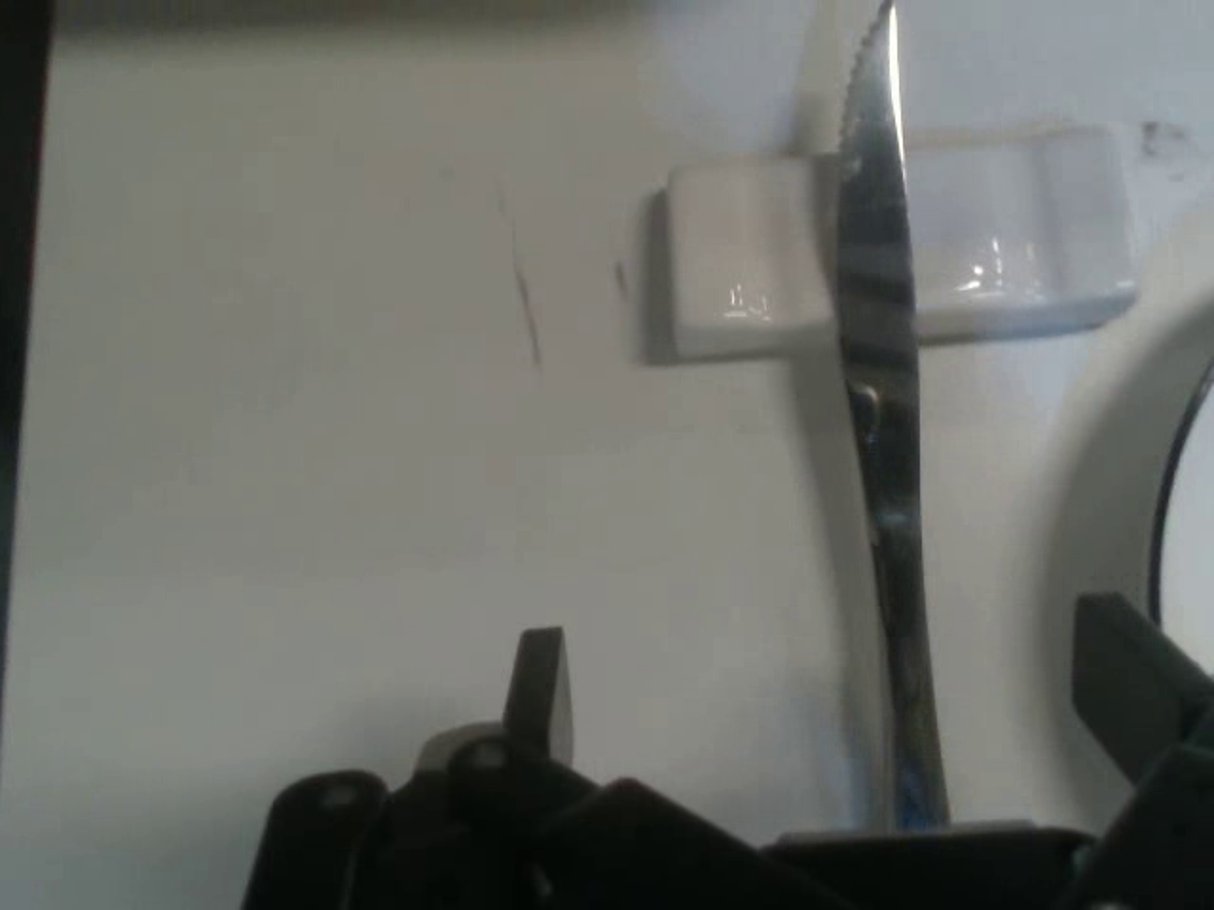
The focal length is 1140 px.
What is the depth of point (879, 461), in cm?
26.6
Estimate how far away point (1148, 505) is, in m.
0.268
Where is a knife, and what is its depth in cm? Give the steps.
Location: (875, 270)
Edges: (853, 418), (919, 414)
Apparent span = √((919 - 853)² + (418 - 414)²) = 66 px
Real span ≈ 1.5 cm
Depth = focal length · real span / apparent span = 1140 · 1.5 / 66 = 25.9 cm
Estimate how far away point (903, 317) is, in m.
0.259
